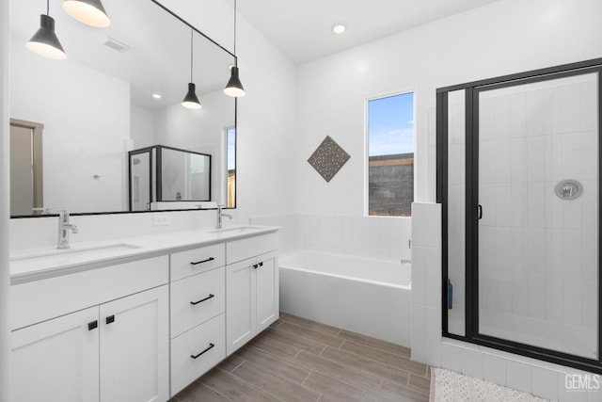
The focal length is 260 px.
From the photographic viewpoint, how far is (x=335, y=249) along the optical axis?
3254 mm

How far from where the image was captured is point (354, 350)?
1.99 metres

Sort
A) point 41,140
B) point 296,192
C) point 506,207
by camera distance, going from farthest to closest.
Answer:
point 296,192
point 506,207
point 41,140

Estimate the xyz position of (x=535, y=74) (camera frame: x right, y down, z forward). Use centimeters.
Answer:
(146, -79, 165)

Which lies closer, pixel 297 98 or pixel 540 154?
pixel 540 154

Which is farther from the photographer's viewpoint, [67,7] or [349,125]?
[349,125]

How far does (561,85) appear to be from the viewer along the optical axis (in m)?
1.78

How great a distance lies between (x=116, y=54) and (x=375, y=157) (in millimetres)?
2549

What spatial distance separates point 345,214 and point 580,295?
202 cm

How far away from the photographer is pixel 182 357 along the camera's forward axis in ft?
4.79

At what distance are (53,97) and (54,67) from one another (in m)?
0.16

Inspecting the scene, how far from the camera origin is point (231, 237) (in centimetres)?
178

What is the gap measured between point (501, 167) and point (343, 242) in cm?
175

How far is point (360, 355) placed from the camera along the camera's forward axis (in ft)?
6.36

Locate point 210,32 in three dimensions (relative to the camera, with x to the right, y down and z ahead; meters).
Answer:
(-0.80, -1.49, 2.33)

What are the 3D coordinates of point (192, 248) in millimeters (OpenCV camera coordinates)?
(-629, 272, 1529)

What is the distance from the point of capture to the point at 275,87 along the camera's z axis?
3146mm

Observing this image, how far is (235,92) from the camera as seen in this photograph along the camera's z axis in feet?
7.23

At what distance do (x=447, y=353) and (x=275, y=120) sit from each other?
2741 millimetres

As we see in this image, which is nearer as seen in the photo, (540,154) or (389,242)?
(540,154)

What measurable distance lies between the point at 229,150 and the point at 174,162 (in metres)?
0.60

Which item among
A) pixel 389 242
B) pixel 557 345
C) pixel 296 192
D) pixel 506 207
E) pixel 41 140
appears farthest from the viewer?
pixel 296 192

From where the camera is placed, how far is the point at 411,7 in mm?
2490
